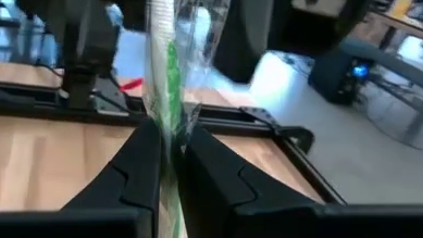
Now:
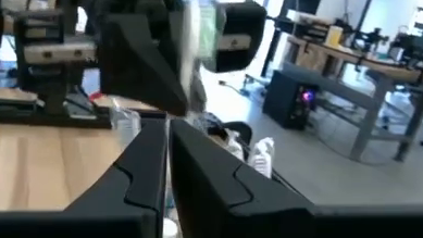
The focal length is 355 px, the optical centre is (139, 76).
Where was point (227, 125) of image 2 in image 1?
[287, 130]
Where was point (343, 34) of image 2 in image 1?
[411, 3]
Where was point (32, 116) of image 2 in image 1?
[52, 110]
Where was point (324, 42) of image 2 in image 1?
[387, 12]
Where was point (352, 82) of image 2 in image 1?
[413, 57]
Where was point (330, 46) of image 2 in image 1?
[393, 16]
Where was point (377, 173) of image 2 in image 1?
out of view
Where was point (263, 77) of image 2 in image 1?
hidden
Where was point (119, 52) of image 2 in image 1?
moved
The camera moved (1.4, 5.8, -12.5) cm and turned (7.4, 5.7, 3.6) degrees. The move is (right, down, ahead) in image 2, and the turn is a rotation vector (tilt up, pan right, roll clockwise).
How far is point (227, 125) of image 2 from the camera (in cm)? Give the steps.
Same point in image 1: (287, 130)
Lens distortion: small
With the camera's turn undone = (287, 130) rotated by (-7.4, -5.7, -3.6) degrees = (255, 167)
Disparity in y = 167 - 125 = 42 px
Pixels from centre = 167 - 76 = 91 px
Depth = (focal length × move down - pixels from centre × move ahead) / disparity = (355 × 5.8 - 91 × (-12.5)) / 42 = (2059 - (-1137.5)) / 42 = 3196.5 / 42 = 76.1 cm
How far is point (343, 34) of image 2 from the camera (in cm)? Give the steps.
Same point in image 1: (411, 3)
Lens distortion: too large to triangulate
Depth ≈ 342.6 cm
